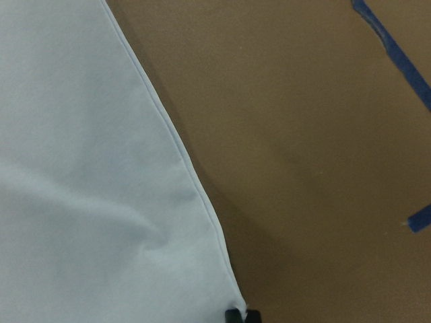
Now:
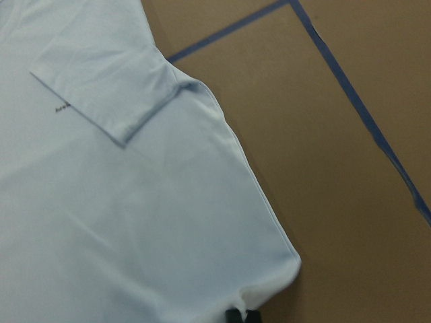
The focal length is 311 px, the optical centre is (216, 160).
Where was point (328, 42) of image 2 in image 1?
out of view
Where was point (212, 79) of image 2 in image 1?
out of view
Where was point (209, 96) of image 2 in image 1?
out of view
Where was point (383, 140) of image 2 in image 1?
out of view
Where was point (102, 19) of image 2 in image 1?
out of view
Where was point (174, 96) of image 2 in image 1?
out of view
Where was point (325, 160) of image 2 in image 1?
out of view
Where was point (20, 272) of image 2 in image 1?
out of view
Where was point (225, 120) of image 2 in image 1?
out of view
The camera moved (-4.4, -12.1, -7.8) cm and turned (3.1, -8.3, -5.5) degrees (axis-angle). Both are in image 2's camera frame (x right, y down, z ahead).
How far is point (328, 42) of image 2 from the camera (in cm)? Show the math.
In image 1: out of view, so can't triangulate
Estimated depth ≈ 33.7 cm
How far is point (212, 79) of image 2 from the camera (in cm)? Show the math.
In image 1: out of view, so can't triangulate
Estimated depth ≈ 35.5 cm
